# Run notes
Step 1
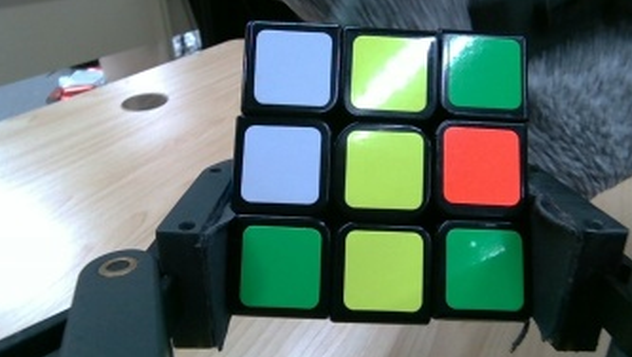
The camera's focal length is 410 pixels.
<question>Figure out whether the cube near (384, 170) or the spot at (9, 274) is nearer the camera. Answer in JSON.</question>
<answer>{"result": "cube near (384, 170)"}</answer>
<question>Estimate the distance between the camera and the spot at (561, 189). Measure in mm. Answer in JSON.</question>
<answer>{"result_mm": 86}</answer>
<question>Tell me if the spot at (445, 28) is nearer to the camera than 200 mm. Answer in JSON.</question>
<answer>{"result": true}</answer>
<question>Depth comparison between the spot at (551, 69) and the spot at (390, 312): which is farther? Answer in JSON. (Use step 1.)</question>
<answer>{"result": "spot at (551, 69)"}</answer>
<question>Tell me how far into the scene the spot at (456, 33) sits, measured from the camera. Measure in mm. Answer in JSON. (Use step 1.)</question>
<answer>{"result_mm": 85}</answer>
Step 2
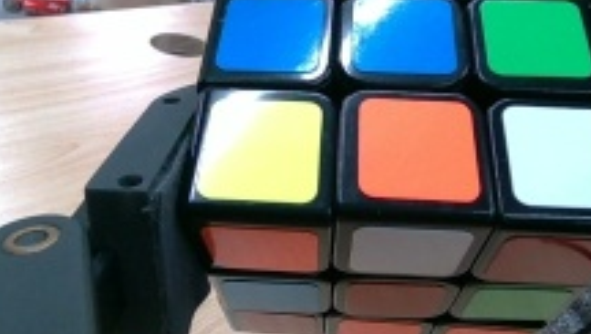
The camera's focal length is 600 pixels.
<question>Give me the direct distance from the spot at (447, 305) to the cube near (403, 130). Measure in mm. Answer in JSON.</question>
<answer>{"result_mm": 33}</answer>
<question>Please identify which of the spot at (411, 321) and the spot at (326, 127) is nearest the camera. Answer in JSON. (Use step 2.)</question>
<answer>{"result": "spot at (326, 127)"}</answer>
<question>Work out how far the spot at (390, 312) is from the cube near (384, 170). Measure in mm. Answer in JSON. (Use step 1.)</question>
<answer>{"result_mm": 28}</answer>
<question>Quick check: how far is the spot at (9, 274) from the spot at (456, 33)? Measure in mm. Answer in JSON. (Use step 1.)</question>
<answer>{"result_mm": 283}</answer>
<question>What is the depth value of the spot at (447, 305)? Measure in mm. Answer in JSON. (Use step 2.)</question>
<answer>{"result_mm": 98}</answer>
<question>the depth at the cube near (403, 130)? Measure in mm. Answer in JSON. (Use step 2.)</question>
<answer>{"result_mm": 83}</answer>
